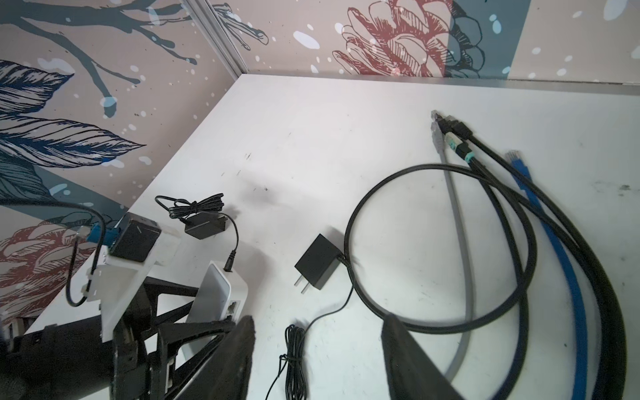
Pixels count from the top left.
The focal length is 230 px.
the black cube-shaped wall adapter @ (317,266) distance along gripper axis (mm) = 134
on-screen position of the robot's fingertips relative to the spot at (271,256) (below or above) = below
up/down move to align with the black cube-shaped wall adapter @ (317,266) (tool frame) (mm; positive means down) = 95
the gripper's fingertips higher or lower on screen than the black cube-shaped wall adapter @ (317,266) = lower
